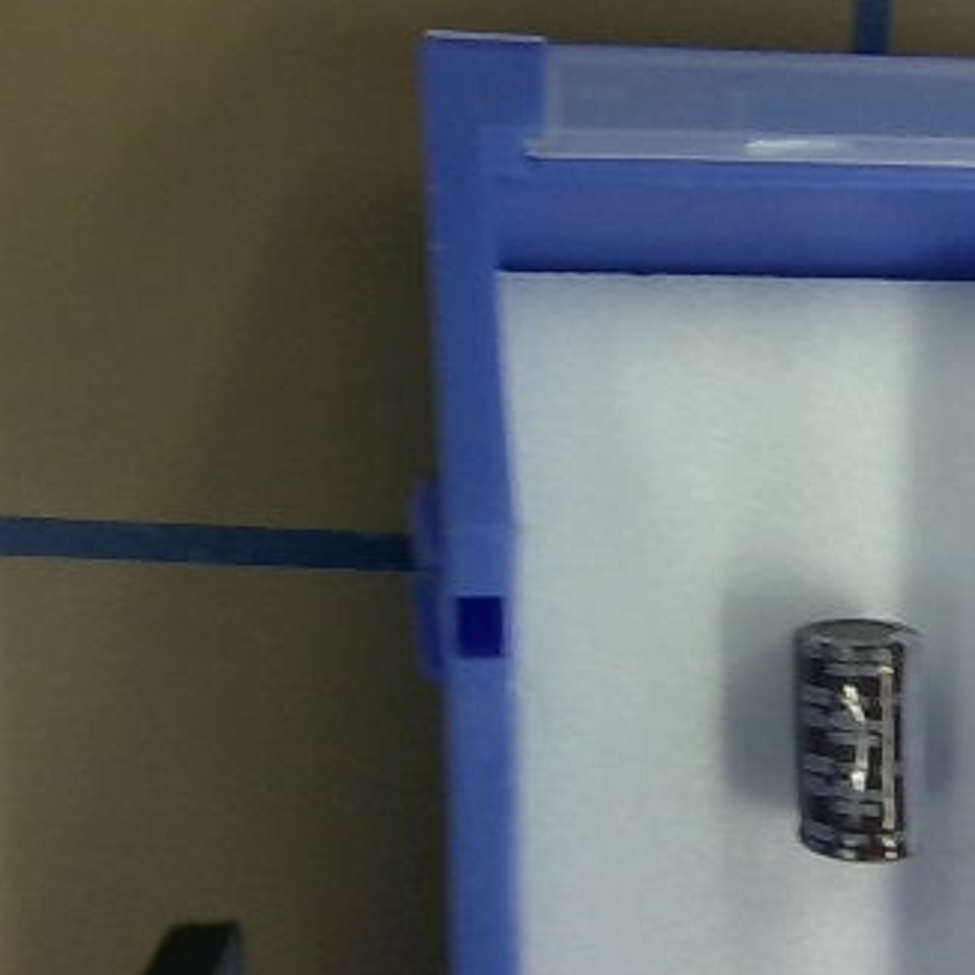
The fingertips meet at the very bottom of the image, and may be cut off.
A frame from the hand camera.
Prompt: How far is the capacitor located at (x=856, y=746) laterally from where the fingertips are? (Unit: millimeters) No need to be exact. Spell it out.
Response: Right: fifty-nine millimetres

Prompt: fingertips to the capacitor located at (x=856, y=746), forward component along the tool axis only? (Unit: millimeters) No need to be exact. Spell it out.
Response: One hundred sixty-four millimetres

